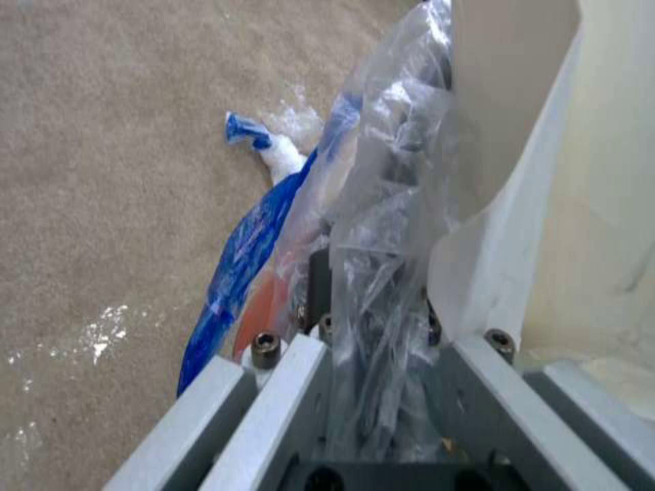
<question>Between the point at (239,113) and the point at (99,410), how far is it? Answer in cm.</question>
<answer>43.2 centimetres</answer>
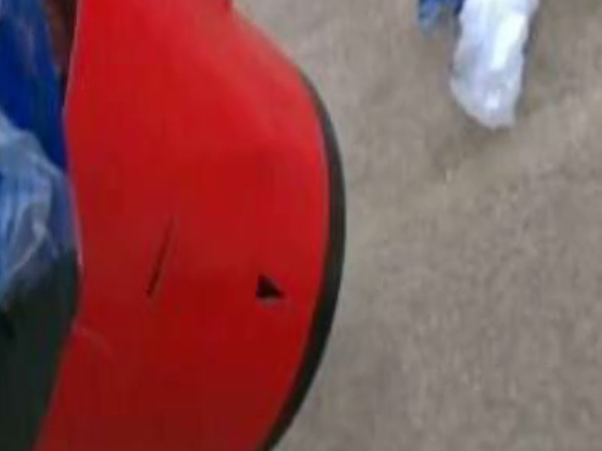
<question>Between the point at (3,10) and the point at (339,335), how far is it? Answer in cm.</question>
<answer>37.4 centimetres</answer>
